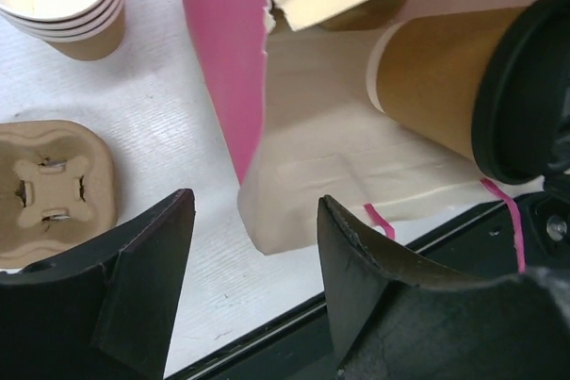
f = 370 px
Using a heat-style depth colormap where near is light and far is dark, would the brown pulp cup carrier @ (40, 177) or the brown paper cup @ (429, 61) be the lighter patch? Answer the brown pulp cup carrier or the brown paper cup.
the brown paper cup
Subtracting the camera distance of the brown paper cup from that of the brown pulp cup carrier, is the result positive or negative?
positive
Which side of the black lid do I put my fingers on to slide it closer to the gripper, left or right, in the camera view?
right
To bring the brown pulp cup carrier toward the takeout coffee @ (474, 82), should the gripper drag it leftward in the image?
no
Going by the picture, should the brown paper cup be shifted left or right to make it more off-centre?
right
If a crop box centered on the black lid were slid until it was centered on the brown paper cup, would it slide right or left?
left
